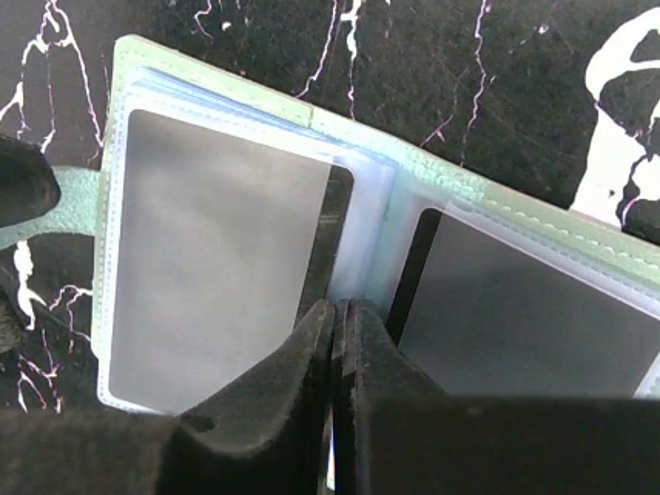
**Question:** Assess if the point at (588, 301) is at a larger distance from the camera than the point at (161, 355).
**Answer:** Nope

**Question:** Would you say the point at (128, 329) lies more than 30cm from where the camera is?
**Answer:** Nope

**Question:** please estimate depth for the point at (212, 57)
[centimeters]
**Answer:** About 15.0cm

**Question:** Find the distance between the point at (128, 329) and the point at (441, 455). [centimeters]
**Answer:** About 15.5cm

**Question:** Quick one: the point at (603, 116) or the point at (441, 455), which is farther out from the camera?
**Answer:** The point at (603, 116)

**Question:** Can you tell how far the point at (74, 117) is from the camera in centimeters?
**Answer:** About 17.8cm

